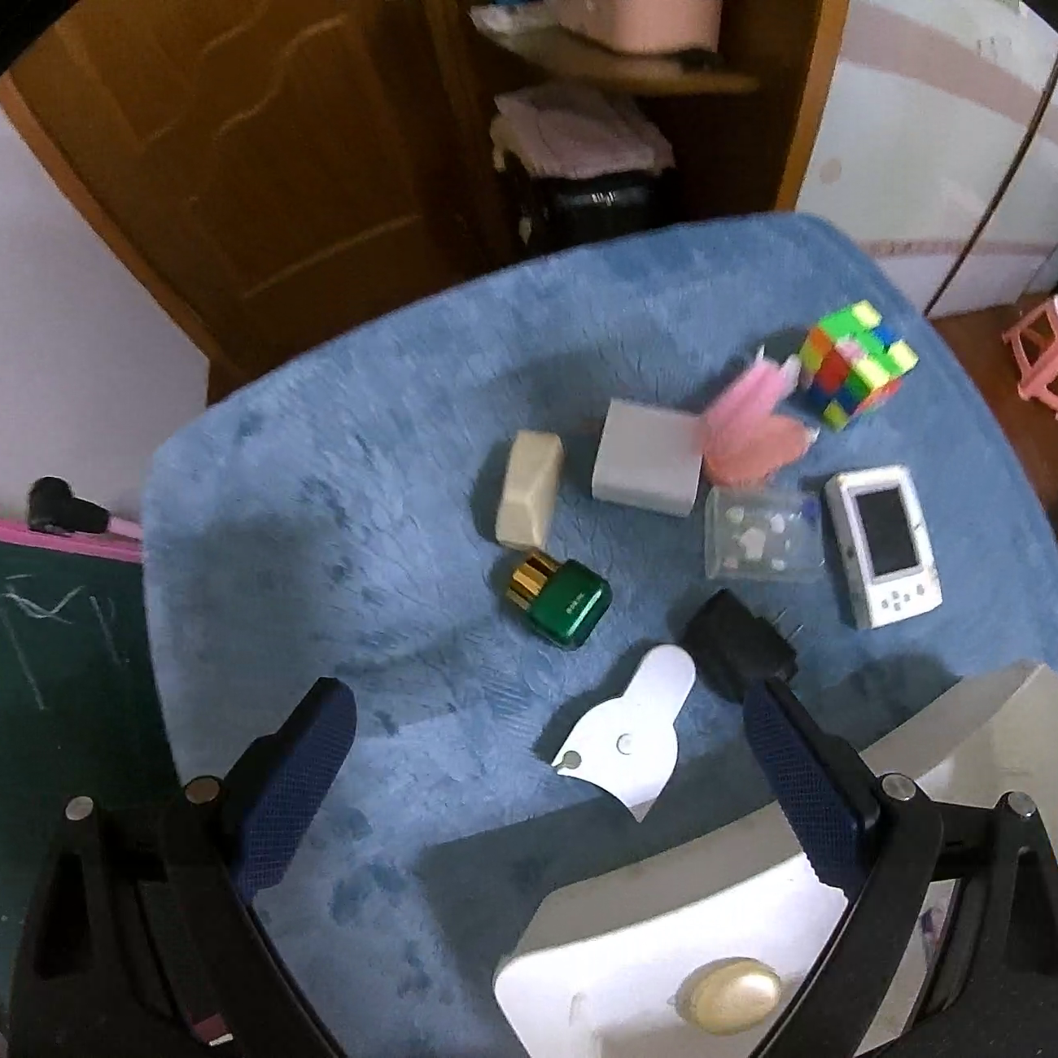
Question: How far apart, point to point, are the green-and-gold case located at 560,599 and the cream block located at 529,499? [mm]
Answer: Estimated: 50mm.

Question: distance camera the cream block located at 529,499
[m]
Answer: Around 0.24m.

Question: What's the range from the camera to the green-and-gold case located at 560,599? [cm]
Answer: The green-and-gold case located at 560,599 sits about 23cm away.

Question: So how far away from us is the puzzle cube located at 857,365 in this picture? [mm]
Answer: 235mm, roughly.

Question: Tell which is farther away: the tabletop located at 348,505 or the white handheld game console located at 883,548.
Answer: It would be the tabletop.

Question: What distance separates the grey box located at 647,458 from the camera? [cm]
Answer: The depth is 25cm.

